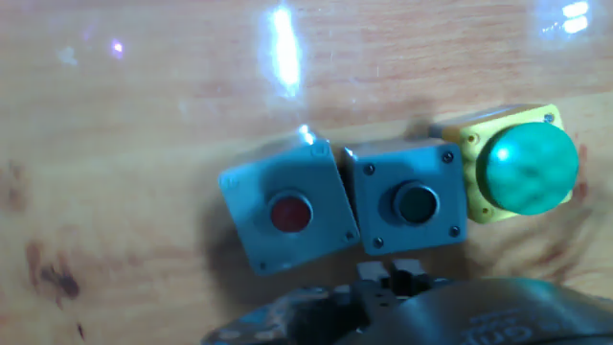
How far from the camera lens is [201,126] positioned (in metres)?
0.28

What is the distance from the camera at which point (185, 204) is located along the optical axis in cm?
29.1

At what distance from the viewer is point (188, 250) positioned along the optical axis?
29.6 centimetres

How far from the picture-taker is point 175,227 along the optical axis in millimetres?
293

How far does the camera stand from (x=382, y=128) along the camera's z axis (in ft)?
0.98

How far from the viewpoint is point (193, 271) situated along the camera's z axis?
29.8 cm

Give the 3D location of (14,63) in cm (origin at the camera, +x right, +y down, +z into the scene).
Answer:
(-18.7, -7.0, 27.2)

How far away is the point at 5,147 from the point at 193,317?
0.17m

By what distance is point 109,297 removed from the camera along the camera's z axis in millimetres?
295

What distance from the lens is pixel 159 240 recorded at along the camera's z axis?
0.29 m

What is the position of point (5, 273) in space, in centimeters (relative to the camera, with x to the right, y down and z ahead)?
(-20.4, 6.5, 28.8)

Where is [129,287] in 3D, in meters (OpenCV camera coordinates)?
(-0.124, 0.076, 0.295)

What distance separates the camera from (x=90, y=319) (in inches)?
11.63
